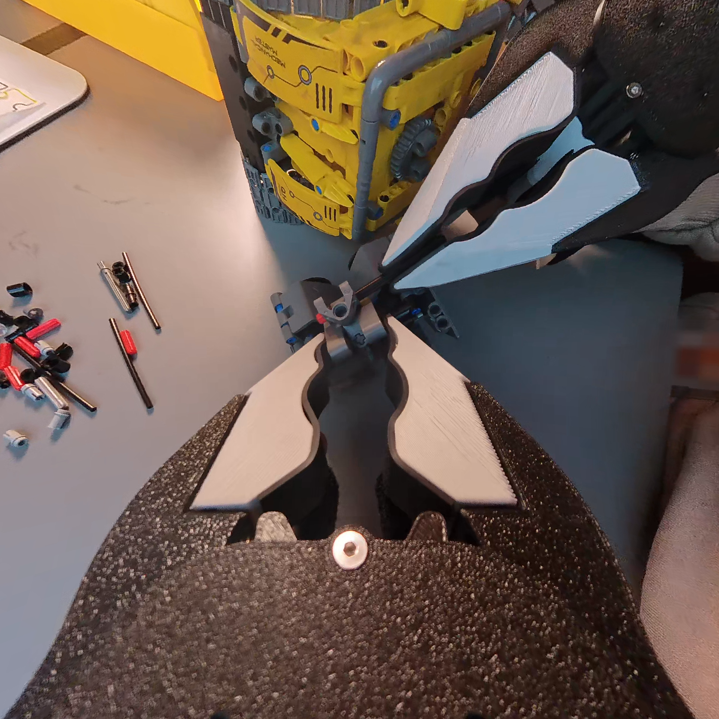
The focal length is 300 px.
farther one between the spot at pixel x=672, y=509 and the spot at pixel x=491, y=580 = spot at pixel x=672, y=509
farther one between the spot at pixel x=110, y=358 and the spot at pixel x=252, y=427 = spot at pixel x=110, y=358
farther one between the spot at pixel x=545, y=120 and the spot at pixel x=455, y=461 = spot at pixel x=545, y=120
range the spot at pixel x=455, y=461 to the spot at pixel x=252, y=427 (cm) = 5.3
